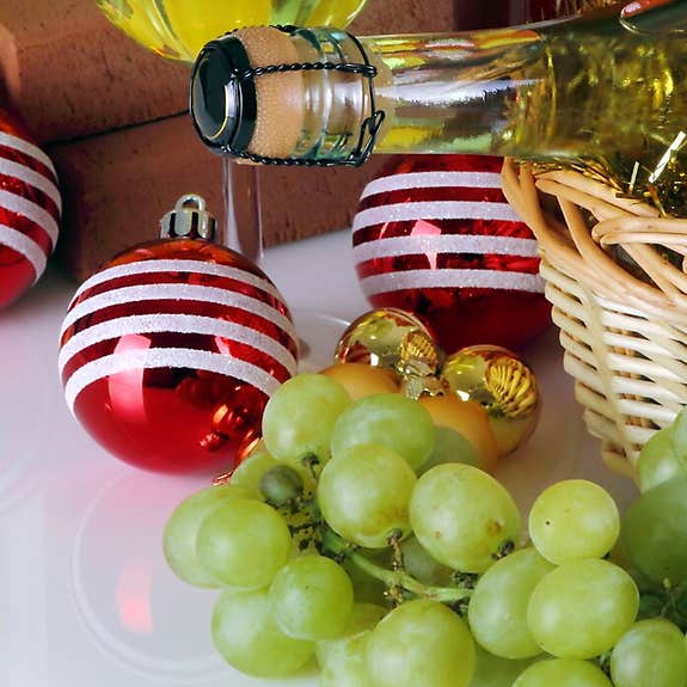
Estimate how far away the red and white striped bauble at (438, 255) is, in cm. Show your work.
Edge pixels: (353, 256), (539, 256)
Physical span ≈ 4.5 cm
Span in pixels = 539 - 353 = 186 px
Focal length ≈ 4640 px
Distance from the camera = focal length * physical span / span in pixels = 4640 * 4.5 / 186 = 112.3 cm
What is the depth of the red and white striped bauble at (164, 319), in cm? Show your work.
Edge pixels: (87, 434), (269, 276)
Physical span ≈ 5.6 cm
Span in pixels = sqrt((269 - 87)^2 + (434 - 276)^2) = 241 px
Distance from the camera = focal length * physical span / span in pixels = 4640 * 5.6 / 241 = 107.8 cm
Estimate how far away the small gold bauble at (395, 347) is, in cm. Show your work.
Edge pixels: (341, 335), (442, 361)
Physical span ≈ 2.4 cm
Span in pixels = sqrt((442 - 341)^2 + (361 - 335)^2) = 104 px
Distance from the camera = focal length * physical span / span in pixels = 4640 * 2.4 / 104 = 107.1 cm
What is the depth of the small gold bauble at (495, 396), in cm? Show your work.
Edge pixels: (457, 352), (529, 438)
Physical span ≈ 2.6 cm
Span in pixels = sqrt((529 - 457)^2 + (438 - 352)^2) = 112 px
Distance from the camera = focal length * physical span / span in pixels = 4640 * 2.6 / 112 = 107.7 cm
